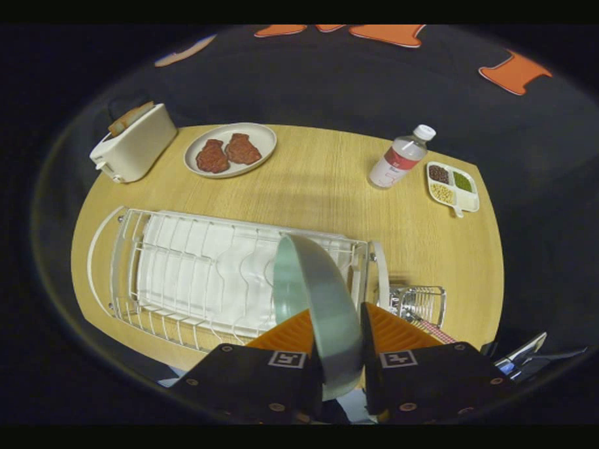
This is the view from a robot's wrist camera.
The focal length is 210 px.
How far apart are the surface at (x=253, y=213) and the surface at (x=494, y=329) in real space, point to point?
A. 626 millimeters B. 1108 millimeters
A
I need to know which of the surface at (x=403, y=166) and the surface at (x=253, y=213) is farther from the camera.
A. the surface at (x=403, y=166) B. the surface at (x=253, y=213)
B
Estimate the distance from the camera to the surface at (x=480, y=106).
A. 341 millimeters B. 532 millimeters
A
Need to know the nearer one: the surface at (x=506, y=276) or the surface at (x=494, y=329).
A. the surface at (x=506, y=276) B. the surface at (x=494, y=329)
B
